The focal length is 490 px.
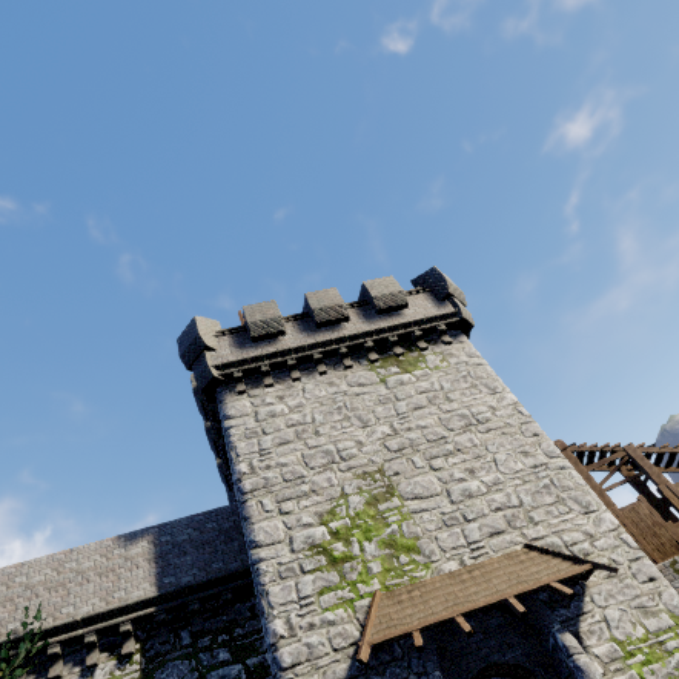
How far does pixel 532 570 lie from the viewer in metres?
11.4

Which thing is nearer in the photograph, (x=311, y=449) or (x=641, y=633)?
(x=641, y=633)

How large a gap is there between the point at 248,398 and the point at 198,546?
203 inches

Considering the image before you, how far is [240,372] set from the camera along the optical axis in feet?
57.7

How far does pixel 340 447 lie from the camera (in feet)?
49.9

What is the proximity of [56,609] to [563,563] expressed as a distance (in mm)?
14386

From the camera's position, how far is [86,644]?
13.1 metres

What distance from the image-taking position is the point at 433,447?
1511 centimetres

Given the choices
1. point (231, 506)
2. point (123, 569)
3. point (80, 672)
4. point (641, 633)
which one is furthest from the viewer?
point (231, 506)

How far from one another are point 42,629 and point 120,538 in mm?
3227

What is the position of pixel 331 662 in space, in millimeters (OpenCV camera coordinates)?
(-194, 7329, 10294)

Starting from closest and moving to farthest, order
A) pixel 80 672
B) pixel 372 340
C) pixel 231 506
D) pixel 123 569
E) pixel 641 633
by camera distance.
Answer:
pixel 641 633 → pixel 80 672 → pixel 123 569 → pixel 231 506 → pixel 372 340

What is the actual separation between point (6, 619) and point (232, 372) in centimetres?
1016

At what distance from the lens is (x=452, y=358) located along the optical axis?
18.4m

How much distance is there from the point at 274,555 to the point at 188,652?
170 inches

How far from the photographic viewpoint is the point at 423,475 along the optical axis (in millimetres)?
14293

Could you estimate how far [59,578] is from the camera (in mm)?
14475

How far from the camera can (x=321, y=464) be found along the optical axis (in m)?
14.7

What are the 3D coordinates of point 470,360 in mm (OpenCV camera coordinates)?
(4835, 877, 18303)

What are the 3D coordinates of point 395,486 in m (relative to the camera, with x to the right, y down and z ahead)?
(1.63, 4.36, 14.02)

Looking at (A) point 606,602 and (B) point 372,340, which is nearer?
(A) point 606,602

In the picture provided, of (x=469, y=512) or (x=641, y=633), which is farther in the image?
(x=469, y=512)

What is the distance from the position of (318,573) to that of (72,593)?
8141 mm
